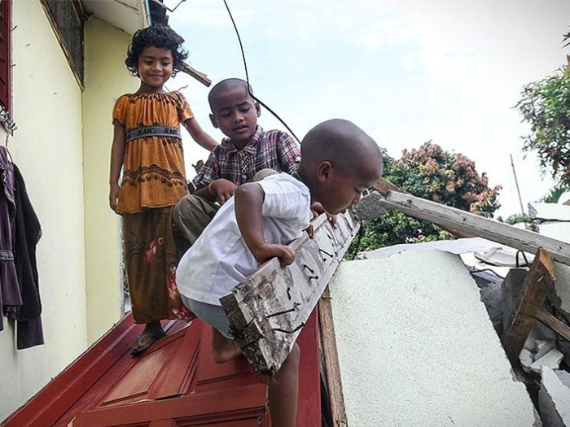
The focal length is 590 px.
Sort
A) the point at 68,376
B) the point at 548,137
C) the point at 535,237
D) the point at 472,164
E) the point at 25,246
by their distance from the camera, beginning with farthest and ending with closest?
1. the point at 472,164
2. the point at 548,137
3. the point at 535,237
4. the point at 25,246
5. the point at 68,376

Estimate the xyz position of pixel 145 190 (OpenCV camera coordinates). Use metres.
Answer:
(-0.71, -0.12, 2.97)

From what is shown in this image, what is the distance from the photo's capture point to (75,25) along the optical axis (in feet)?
19.3

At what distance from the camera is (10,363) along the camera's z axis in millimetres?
3096

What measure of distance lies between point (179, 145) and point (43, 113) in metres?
1.78

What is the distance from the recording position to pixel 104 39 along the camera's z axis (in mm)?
6245

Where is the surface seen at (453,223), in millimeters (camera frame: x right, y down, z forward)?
(1111, 65, 4014)

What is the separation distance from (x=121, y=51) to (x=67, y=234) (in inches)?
92.8

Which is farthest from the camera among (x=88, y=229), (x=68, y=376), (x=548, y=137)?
(x=548, y=137)

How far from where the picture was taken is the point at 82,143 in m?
5.90

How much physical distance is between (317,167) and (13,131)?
2.33 meters

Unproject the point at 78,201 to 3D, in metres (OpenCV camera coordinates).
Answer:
(-1.98, -0.12, 5.56)

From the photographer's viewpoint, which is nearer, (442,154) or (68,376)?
(68,376)

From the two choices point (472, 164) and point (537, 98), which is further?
point (472, 164)

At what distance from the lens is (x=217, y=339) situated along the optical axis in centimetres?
211

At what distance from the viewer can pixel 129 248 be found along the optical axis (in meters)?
3.03

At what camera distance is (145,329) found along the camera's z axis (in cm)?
299

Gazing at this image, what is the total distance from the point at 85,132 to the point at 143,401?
4.37 meters

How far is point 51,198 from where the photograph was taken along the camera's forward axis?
443 cm

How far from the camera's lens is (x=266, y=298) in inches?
57.5

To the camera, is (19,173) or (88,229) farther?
(88,229)

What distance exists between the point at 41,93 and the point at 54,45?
0.69m

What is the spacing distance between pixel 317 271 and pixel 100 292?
4220 millimetres
